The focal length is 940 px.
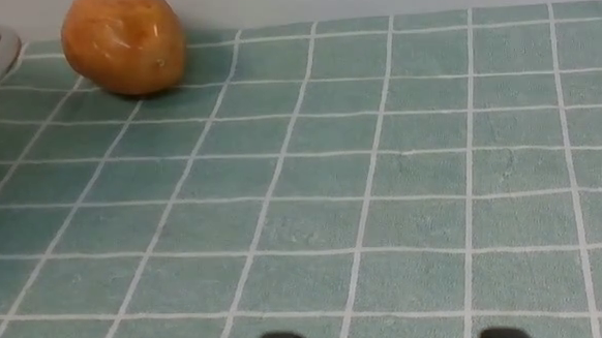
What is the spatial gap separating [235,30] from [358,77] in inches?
4.52

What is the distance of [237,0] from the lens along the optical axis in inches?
23.67

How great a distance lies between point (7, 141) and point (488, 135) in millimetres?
267

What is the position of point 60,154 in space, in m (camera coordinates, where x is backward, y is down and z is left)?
(-0.514, -0.008, 0.129)

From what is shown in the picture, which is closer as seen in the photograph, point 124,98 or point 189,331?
point 189,331

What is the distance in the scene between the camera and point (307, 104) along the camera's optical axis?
0.52 metres

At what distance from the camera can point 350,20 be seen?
1.960ft

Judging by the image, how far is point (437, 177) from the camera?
17.46 inches

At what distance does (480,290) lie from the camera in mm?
375

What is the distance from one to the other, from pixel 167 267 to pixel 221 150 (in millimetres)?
92

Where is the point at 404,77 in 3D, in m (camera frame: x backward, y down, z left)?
(-0.527, -0.052, -0.059)

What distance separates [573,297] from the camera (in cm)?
36.4

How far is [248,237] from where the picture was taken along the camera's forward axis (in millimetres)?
428

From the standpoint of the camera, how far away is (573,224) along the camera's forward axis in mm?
399

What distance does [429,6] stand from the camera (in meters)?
0.58

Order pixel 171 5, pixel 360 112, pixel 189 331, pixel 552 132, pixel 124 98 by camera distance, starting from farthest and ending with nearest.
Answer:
pixel 171 5
pixel 124 98
pixel 360 112
pixel 552 132
pixel 189 331

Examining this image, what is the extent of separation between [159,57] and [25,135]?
0.09 m

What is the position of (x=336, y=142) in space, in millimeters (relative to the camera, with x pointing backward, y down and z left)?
(-482, -14, -18)

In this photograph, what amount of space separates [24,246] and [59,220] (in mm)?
22

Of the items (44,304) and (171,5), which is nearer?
(44,304)

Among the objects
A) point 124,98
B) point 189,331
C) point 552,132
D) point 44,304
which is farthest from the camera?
point 124,98

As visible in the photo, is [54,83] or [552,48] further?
[54,83]

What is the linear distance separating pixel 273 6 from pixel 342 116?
13.0 cm
